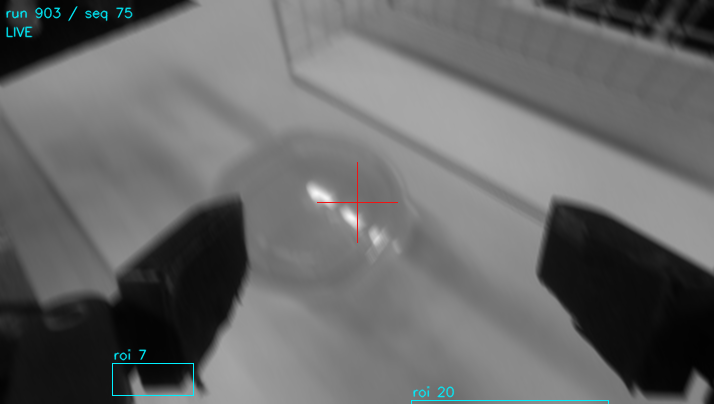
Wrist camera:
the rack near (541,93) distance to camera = 0.309 metres
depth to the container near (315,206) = 0.202 metres
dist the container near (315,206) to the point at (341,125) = 0.135 metres
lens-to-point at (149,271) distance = 0.058 metres
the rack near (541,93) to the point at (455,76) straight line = 0.074 metres
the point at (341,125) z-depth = 0.319 metres
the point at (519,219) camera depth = 0.253 metres
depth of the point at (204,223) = 0.073 metres
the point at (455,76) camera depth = 0.330 metres
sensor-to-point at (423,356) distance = 0.203 metres
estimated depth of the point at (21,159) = 0.337 metres
